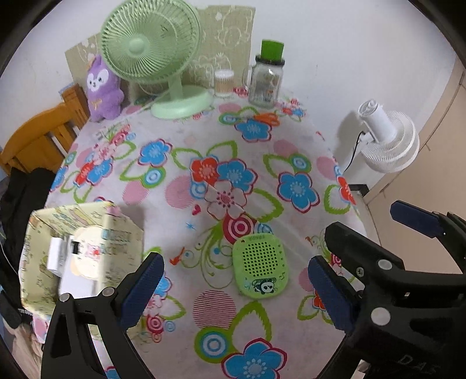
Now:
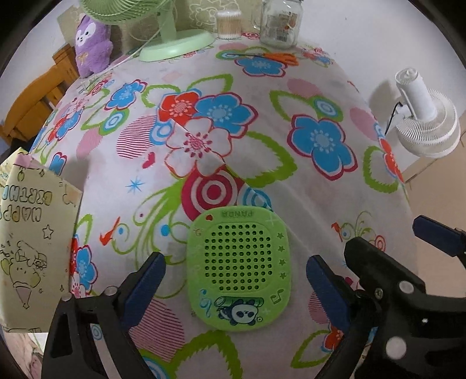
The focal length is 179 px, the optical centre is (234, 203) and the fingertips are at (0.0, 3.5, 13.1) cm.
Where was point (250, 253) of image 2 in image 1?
[266, 256]
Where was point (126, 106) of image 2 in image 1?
[160, 164]
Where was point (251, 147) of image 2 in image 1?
[257, 199]
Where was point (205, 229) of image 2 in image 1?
[241, 247]
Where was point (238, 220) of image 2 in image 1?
[258, 240]
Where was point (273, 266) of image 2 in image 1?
[278, 261]
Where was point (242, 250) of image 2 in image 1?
[261, 255]
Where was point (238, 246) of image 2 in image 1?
[259, 253]
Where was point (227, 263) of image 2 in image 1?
[255, 262]
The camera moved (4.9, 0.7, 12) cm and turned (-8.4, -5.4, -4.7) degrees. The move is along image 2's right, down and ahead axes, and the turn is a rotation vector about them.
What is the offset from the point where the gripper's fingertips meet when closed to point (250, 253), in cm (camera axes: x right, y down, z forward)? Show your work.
Match in image 1: (266, 256)
Lens distortion: small
With the camera's turn undone = (266, 256) rotated by (8.4, 5.4, 4.7) degrees = (279, 232)
Shift in x = 279 − 250 = 29 px
Pixels from centre = 279 − 234 = 45 px
Depth = (focal length × move right − pixels from centre × move ahead) / shift = (179 × 4.9 − 45 × 12) / 29 = (877.1 − 540) / 29 = 337.1 / 29 = 11.6 cm
Right of the camera = (x − centre x) × depth / focal length = (250 − 234) × 11.6 / 179 = 1.0 cm
Down from the camera = (y − centre y) × depth / focal length = (253 − 203) × 11.6 / 179 = 3.2 cm
Offset = (right, down, depth) − fingertips = (1.0, 3.2, 11.6) − (0.0, 3.5, 13.1) = (1.0, -0.3, -1.5) cm
Between the fingers? yes
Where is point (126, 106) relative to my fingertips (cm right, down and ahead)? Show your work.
Match in image 1: (160, 164)
Lens distortion: too large to triangulate
Depth by eye ≈ 18.9 cm
Right of the camera ≈ -15.1 cm
Down from the camera ≈ -13.5 cm
Offset = (right, down, depth) − fingertips = (-15.1, -13.5, 18.9) − (0.0, 3.5, 13.1) = (-15.1, -17.0, 5.8) cm
Between the fingers? no
